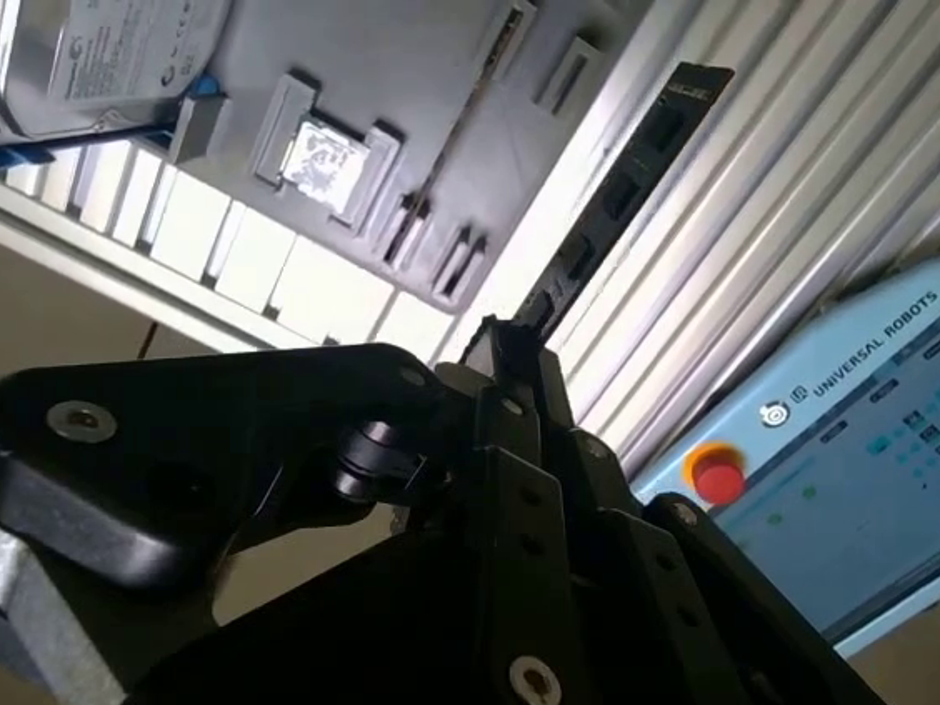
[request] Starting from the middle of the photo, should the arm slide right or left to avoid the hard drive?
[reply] Right.
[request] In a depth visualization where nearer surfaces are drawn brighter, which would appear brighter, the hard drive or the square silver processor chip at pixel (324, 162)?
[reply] The hard drive.
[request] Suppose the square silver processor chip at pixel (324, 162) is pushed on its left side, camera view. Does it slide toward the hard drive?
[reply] No.
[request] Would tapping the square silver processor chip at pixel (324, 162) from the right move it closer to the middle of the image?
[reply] No.
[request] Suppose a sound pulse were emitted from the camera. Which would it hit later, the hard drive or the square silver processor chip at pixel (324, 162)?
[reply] The square silver processor chip.
